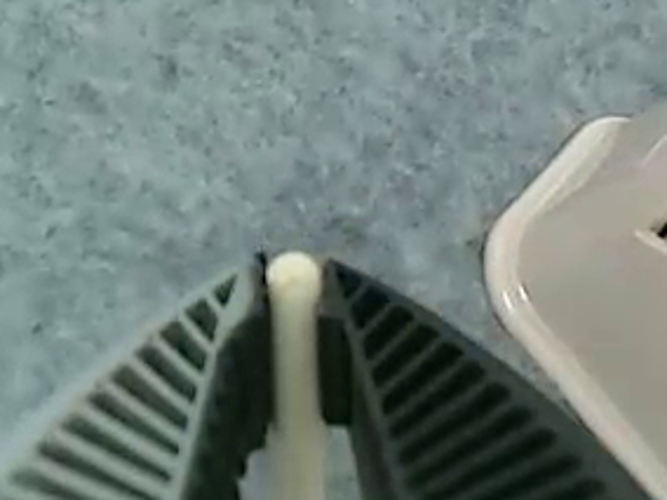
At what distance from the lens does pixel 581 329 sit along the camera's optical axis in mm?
218

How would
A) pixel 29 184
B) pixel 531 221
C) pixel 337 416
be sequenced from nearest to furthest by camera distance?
1. pixel 337 416
2. pixel 29 184
3. pixel 531 221

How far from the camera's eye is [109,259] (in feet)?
0.618

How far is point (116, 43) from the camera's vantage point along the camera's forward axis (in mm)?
202

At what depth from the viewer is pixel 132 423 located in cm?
10.1

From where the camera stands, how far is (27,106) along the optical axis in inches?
7.47

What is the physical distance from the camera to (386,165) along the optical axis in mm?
224

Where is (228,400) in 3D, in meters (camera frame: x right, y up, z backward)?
(-0.011, -0.015, -0.111)

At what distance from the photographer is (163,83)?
0.204m

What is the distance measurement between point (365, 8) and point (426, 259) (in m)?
0.059

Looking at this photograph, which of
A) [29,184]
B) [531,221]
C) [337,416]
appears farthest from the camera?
[531,221]

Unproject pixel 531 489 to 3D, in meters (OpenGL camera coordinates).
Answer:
(0.017, -0.020, -0.092)

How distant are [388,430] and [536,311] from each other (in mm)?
127

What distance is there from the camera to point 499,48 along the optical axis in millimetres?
250

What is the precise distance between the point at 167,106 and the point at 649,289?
9.7 centimetres

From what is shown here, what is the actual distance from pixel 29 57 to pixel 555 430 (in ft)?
0.431

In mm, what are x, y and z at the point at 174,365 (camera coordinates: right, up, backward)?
(-16, -12, -111)

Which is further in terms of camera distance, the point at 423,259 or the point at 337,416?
the point at 423,259

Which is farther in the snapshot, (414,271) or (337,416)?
(414,271)

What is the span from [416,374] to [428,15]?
0.150m

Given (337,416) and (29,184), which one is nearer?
(337,416)

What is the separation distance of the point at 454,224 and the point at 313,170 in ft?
0.113

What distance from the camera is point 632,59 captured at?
27.3cm
